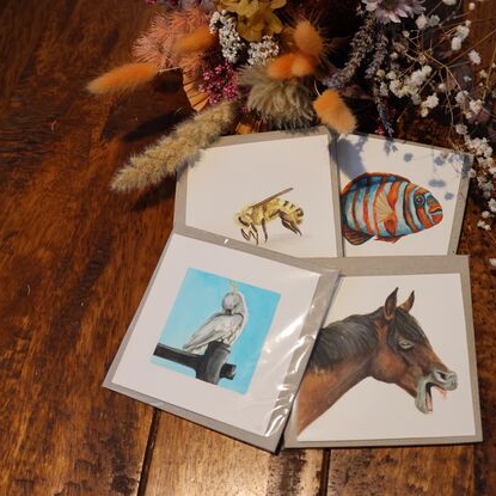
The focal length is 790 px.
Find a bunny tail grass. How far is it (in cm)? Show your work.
Location: (176, 148)
Endpoints: (114, 190), (238, 104)
Span in pixels = √((238 - 114)² + (190 - 104)²) = 151 px
True span ≈ 11.0 cm
Distance = focal length × true span / span in pixels = 790 × 11.0 / 151 = 57.5 cm
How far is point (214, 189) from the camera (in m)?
0.579
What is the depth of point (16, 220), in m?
0.588
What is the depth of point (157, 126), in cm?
61.5
